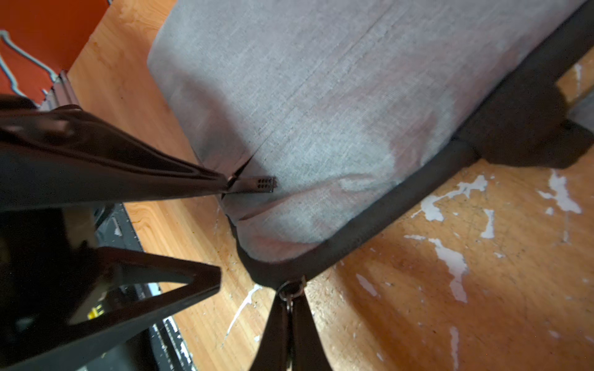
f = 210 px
Input: Depth of the spot at pixel <119, 236> from the viewer?
Output: It's about 0.245m away.
Input: Measure how much further back the spot at pixel <327, 331> is relative to the spot at pixel <512, 209>.
Output: by 0.023m
Input: Give me the range from the camera to the spot at pixel <376, 42>.
Output: Around 0.119m.
Input: Could you estimate how far the spot at pixel <455, 54> is from the camera?
Output: It's 0.105m away.
Input: What's the z-distance of the spot at pixel <279, 108> from the camera?
Output: 0.141m from the camera.
